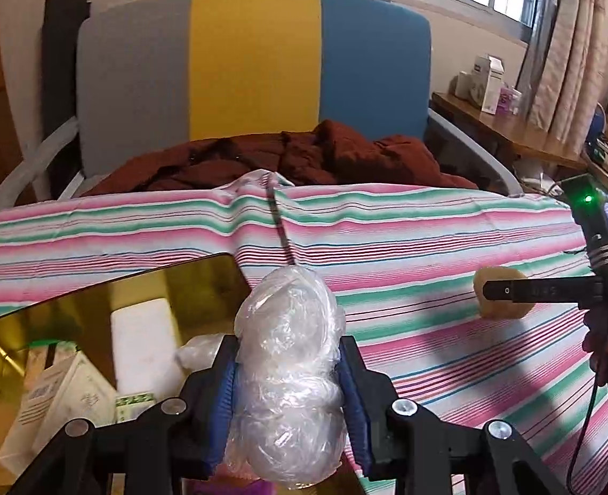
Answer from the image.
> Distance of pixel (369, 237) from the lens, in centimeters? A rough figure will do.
41 centimeters
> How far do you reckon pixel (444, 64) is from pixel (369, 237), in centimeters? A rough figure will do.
119 centimeters
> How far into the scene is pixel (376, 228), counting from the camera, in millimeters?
431 millimeters
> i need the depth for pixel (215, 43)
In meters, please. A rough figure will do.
0.77 meters
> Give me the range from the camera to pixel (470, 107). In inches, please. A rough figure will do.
43 inches
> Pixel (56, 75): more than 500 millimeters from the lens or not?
Yes
